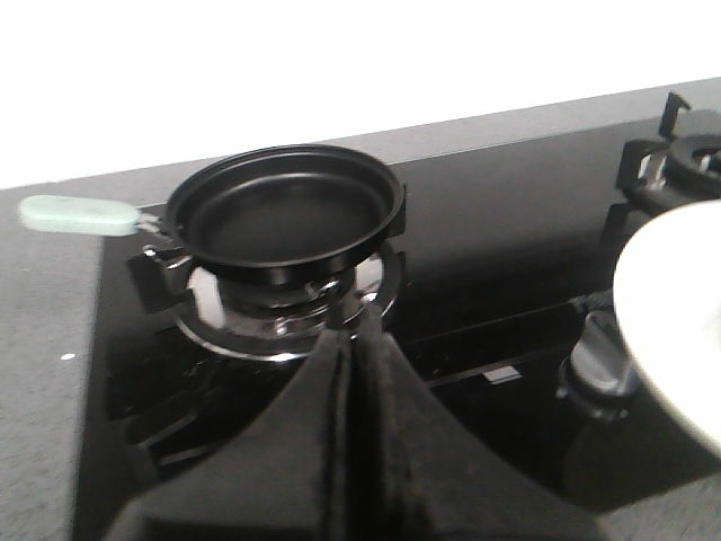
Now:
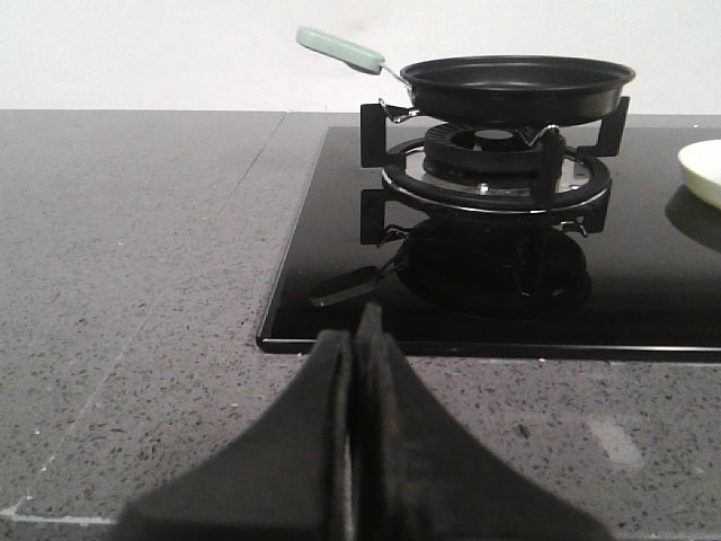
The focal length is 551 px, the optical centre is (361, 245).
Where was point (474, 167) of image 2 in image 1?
[268, 303]
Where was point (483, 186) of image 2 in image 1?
[281, 322]
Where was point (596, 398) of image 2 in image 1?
out of view
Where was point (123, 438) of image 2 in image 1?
out of view
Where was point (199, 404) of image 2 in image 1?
out of view
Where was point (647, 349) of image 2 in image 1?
out of view
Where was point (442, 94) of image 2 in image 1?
[212, 260]
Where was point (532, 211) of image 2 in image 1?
hidden
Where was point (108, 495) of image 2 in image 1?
out of view
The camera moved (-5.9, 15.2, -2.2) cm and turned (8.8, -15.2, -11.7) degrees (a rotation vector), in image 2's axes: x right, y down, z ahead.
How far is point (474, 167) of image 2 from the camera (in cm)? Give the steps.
In image 1: (268, 303)
Lens distortion: small
Without the rotation = (268, 303) rotated by (-8.8, 15.2, 11.7) degrees = (395, 384)
Parallax in y = 384 - 167 = 217 px
Pixels from centre = 384 - 245 = 139 px
Depth = (focal length × move down - pixels from centre × move ahead) / parallax = (551 × 15.2 - 139 × (-2.2)) / 217 = (8375.2 - (-305.8)) / 217 = 8681 / 217 = 40.0 cm
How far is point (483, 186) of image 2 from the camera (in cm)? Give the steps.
In image 1: (281, 322)
Lens distortion: small
Without the rotation = (281, 322) rotated by (-8.8, 15.2, 11.7) degrees = (404, 406)
Parallax in y = 406 - 186 = 220 px
Pixels from centre = 406 - 245 = 161 px
Depth = (focal length × move down - pixels from centre × move ahead) / parallax = (551 × 15.2 - 161 × (-2.2)) / 220 = (8375.2 - (-354.2)) / 220 = 8729.4 / 220 = 39.7 cm
